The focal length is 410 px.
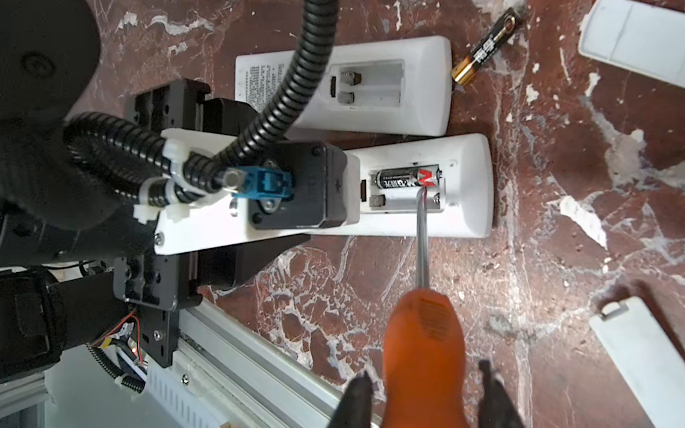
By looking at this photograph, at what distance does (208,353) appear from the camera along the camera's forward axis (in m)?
0.43

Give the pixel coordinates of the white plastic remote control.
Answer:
[466, 180]

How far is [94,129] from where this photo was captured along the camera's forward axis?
0.510ft

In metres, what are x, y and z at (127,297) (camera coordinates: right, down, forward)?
(-0.105, 0.037, 0.238)

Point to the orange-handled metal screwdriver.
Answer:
[419, 338]

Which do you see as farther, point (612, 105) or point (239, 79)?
point (239, 79)

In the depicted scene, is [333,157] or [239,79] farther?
[239,79]

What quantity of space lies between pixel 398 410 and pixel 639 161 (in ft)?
0.48

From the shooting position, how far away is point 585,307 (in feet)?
0.58

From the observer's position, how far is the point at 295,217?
0.510ft

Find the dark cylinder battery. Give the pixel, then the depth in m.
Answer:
[408,177], 0.213 m

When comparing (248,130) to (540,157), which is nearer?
(248,130)

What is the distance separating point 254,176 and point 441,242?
125 mm

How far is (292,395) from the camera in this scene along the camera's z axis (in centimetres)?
34.0

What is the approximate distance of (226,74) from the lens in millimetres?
359

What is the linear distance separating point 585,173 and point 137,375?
0.54 meters

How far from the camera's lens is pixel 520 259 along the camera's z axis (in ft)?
0.65

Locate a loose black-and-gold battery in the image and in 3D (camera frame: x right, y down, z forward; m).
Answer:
(486, 46), at (0.071, -0.078, 0.186)

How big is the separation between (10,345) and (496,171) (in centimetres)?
42.5

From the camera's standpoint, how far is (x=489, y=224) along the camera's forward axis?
7.87 inches

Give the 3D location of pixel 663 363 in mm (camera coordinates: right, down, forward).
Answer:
(133, 59, 155)
